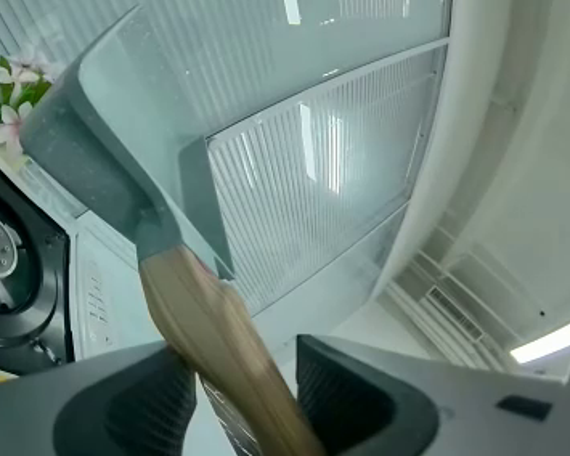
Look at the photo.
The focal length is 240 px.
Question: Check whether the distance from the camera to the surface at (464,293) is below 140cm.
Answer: no

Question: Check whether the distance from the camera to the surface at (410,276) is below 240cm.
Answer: no

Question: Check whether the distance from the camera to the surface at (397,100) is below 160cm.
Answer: yes

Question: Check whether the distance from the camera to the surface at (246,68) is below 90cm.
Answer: yes

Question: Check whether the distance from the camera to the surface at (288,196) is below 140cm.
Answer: yes

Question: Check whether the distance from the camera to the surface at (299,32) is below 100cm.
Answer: yes

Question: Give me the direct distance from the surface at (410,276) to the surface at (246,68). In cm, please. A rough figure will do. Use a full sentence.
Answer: distance from the surface at (410,276) to the surface at (246,68) is roughly 368cm

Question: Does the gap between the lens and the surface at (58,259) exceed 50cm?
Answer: no

